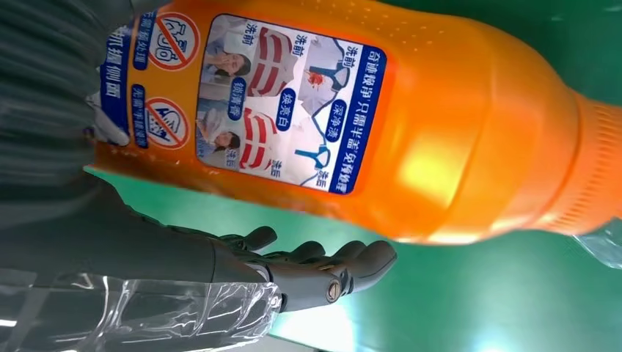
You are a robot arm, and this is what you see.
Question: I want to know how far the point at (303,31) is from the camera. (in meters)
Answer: 0.125 m

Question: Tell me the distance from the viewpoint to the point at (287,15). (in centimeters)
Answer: 12.5 cm

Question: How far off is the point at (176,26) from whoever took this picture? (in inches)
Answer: 4.9 in

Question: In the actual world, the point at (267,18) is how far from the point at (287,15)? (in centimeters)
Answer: 0.8 cm

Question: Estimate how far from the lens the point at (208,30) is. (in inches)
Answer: 4.9 in

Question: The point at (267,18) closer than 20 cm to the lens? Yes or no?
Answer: yes

